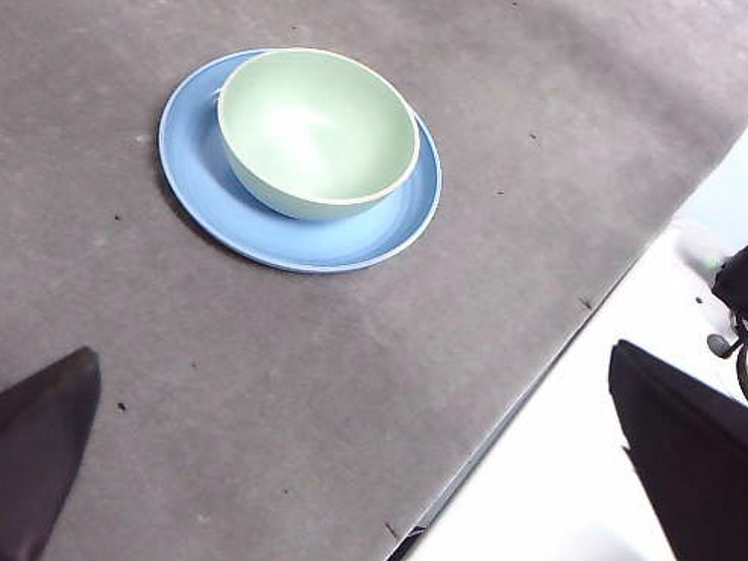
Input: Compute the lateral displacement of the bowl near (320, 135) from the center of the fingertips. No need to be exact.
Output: 3 centimetres to the left
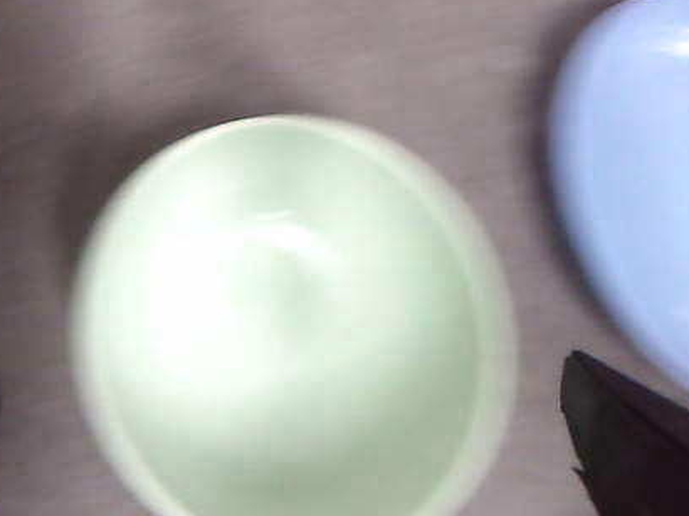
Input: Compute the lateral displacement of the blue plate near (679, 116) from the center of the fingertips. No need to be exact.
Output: 19 centimetres to the right
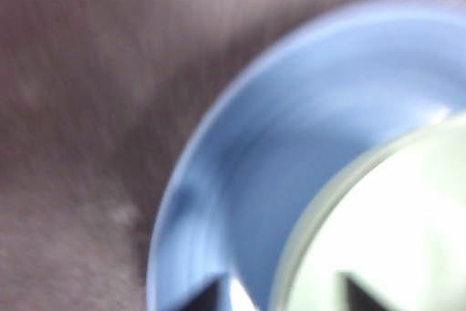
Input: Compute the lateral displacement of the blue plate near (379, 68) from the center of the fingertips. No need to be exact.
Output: 4 centimetres to the right
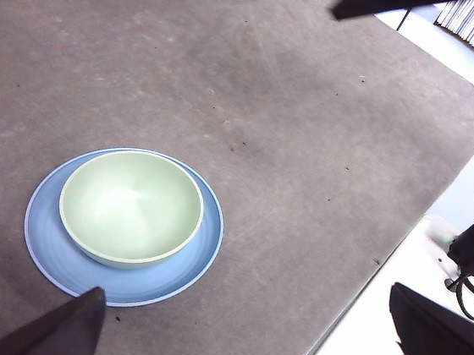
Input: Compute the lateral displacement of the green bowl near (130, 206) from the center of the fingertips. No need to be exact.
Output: 14 centimetres to the left
